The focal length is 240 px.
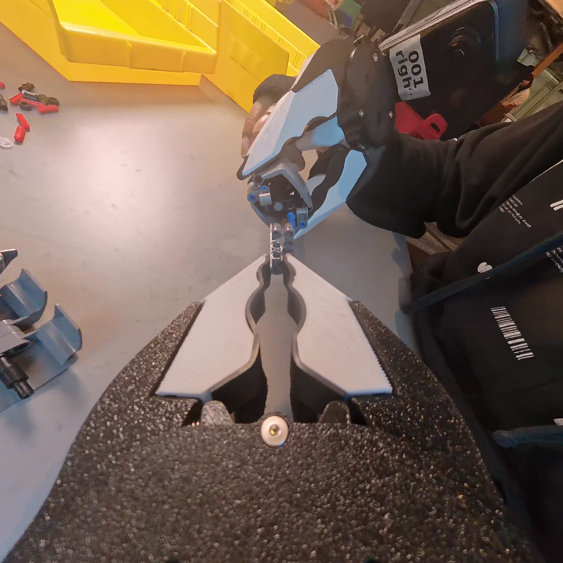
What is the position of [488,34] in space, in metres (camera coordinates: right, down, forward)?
(0.118, -0.141, 0.134)

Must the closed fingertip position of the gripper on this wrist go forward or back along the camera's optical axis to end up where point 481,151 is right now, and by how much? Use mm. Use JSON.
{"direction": "forward", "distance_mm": 146}

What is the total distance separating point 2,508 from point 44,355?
0.203 feet

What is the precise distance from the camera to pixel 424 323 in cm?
25.9

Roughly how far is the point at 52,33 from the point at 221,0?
218 mm

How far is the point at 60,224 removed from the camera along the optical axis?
0.554 ft

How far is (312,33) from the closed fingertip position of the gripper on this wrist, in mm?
2609

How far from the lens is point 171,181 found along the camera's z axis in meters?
0.239

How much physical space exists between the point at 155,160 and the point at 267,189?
0.546 ft

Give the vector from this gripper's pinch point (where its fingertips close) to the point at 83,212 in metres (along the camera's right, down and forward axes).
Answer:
(-0.152, -0.039, 0.029)

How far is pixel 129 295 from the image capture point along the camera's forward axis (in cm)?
16.3

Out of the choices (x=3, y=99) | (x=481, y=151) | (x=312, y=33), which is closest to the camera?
(x=3, y=99)

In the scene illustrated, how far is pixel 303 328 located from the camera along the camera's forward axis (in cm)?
8.4

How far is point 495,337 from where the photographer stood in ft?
0.629

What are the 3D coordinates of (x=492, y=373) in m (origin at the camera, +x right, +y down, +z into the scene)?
(0.166, 0.072, 0.186)

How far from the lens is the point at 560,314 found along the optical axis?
0.164 metres

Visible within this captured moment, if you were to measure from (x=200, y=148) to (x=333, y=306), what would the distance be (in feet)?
0.945

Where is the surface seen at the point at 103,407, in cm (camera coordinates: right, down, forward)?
(-4.6, 3.3, 6.1)

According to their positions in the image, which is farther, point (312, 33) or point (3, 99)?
point (312, 33)

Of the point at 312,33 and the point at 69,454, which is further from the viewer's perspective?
the point at 312,33

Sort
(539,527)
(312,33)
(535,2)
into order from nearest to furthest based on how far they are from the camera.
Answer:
(539,527) → (312,33) → (535,2)

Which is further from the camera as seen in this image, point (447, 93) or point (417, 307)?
point (417, 307)

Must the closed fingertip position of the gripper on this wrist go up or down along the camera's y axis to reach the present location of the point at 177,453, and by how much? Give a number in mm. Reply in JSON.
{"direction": "down", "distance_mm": 50}

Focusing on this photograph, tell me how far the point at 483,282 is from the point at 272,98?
242mm

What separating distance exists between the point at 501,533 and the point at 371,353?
0.041 m

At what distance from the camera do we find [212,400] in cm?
6.3

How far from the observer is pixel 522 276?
0.636 ft
